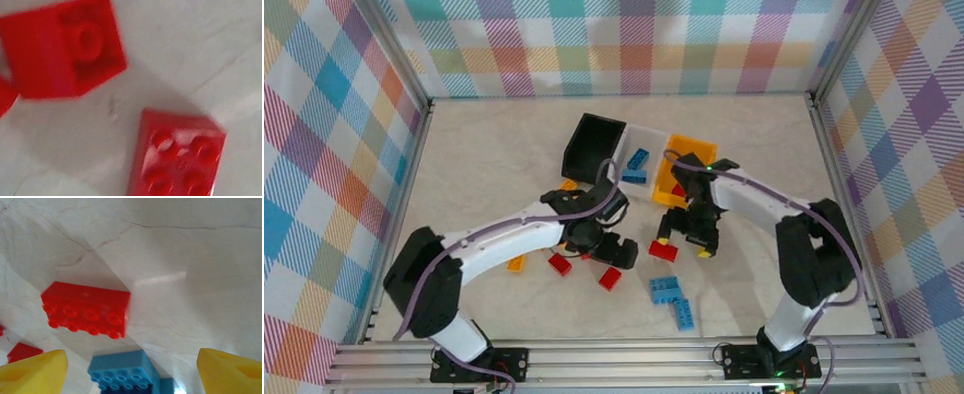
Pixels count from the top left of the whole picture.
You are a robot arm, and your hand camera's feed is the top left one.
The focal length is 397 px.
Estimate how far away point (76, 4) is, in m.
0.14
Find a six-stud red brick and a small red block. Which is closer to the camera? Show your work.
Six-stud red brick: pixel (175, 171), depth: about 15.6 cm
Small red block: pixel (61, 43), depth: about 12.6 cm
Compare the depths: 12.6 < 15.6
Answer: small red block
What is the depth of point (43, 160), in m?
0.16
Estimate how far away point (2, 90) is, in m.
0.14
